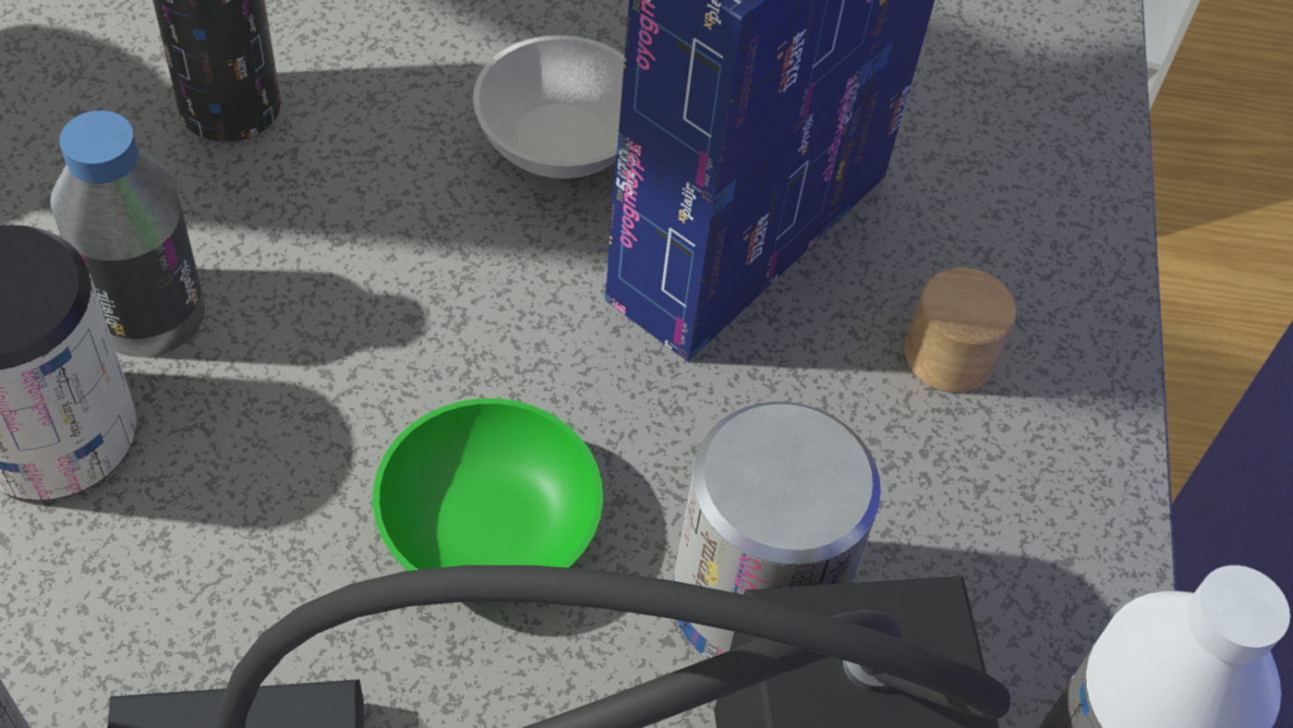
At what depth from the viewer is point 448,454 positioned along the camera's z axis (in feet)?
2.48

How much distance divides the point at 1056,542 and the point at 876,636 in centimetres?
34.1

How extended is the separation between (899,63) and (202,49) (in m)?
0.34

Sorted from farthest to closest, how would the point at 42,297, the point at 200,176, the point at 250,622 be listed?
the point at 200,176 → the point at 250,622 → the point at 42,297

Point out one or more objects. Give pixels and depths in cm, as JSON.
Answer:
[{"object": "bottle", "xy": [128, 235], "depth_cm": 71.7}, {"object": "cylinder", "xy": [960, 329], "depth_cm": 77.6}]

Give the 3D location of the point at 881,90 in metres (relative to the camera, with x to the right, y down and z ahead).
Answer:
(0.113, -0.132, 0.796)

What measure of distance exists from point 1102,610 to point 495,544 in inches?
10.79

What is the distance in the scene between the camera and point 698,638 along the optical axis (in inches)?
27.79

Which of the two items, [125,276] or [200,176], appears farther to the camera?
[200,176]

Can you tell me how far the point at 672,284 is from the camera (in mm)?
771

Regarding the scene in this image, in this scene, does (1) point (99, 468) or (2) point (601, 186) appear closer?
(1) point (99, 468)

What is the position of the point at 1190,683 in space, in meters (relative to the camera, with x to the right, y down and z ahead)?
(0.186, 0.109, 0.566)

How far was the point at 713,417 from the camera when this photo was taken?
0.79 m

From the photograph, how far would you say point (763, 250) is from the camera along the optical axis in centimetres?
79.7

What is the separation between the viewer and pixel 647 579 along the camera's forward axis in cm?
44.7

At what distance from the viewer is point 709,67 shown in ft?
2.14

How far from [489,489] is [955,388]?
232mm

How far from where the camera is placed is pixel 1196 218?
6.634ft
